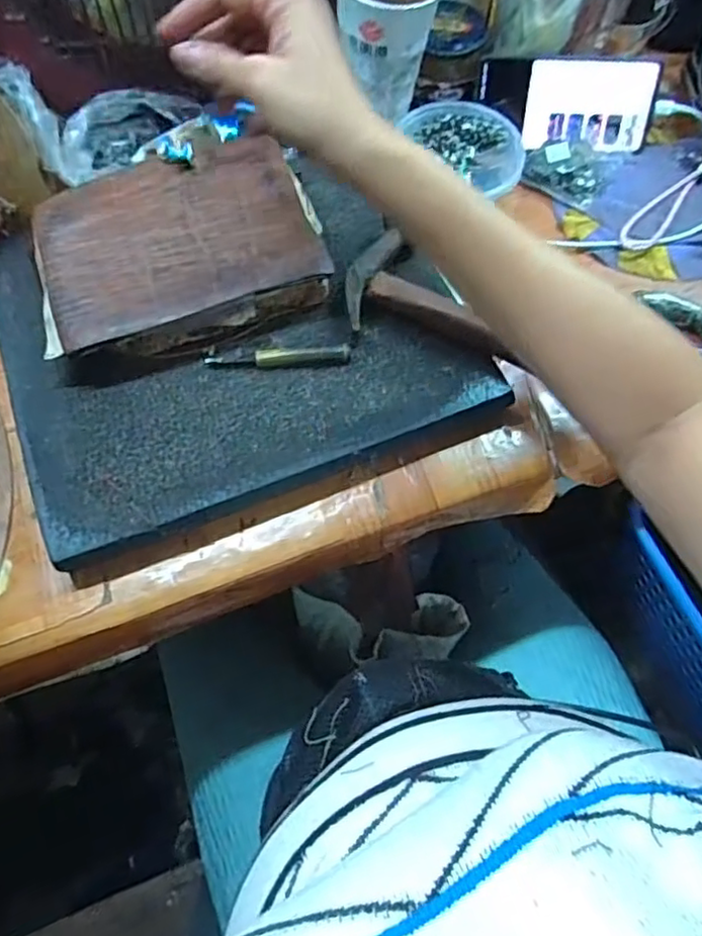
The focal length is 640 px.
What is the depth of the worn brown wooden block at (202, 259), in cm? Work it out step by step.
Opposite edges: (45, 333), (326, 244)
True span across the view ≈ 22.6 cm
Span in pixels = √((326 − 45)² + (333 − 244)²) = 295 px
Distance = focal length × true span ÷ span in pixels = 640 × 22.6 ÷ 295 = 49.0 cm
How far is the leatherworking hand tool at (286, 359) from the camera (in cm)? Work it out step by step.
Opposite edges: (203, 362), (351, 355)
True span across the view ≈ 10.8 cm
Span in pixels = √((351 − 203)² + (362 − 355)²) = 148 px
Distance = focal length × true span ÷ span in pixels = 640 × 10.8 ÷ 148 = 46.7 cm
